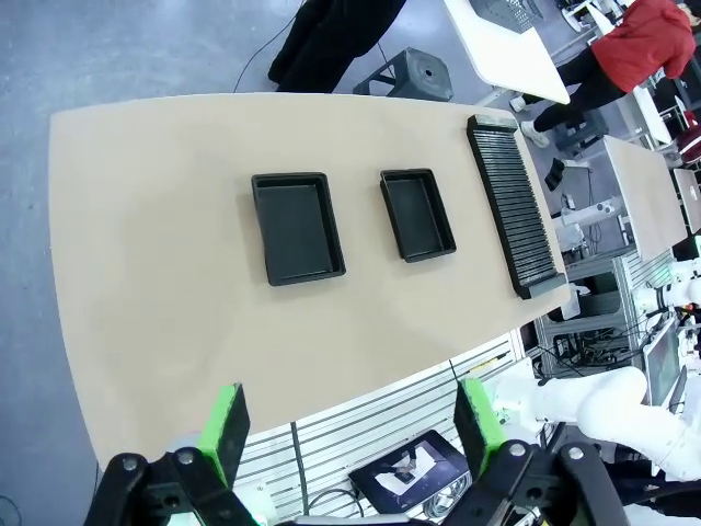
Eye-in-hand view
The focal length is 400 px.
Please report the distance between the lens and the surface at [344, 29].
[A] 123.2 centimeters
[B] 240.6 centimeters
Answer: [A] 123.2 centimeters
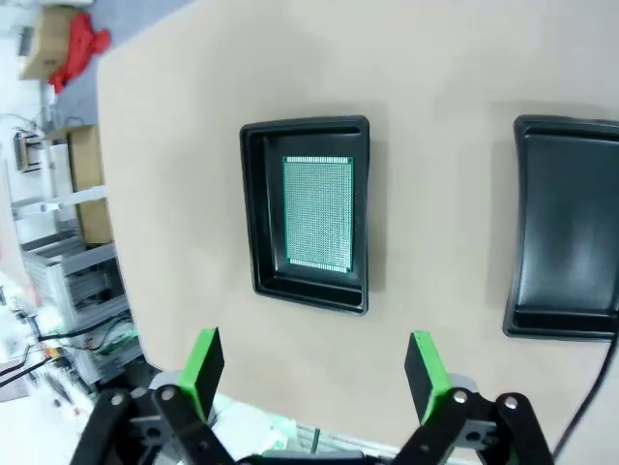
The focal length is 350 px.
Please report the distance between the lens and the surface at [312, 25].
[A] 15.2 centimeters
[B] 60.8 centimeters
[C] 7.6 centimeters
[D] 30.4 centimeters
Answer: [D] 30.4 centimeters
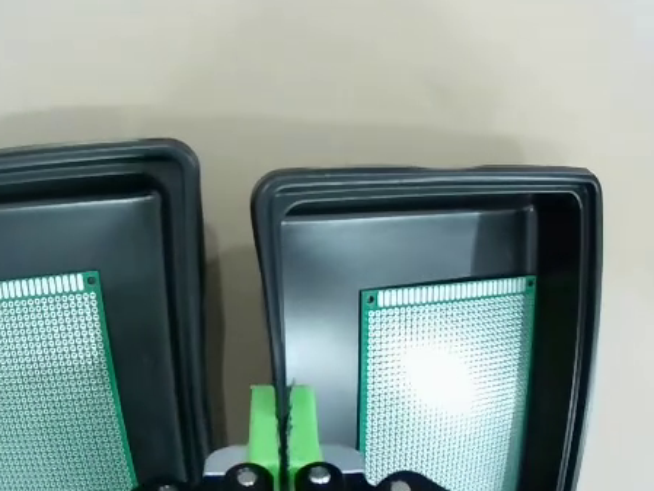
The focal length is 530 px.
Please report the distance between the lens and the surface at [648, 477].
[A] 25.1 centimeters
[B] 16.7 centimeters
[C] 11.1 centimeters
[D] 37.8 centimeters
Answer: [A] 25.1 centimeters
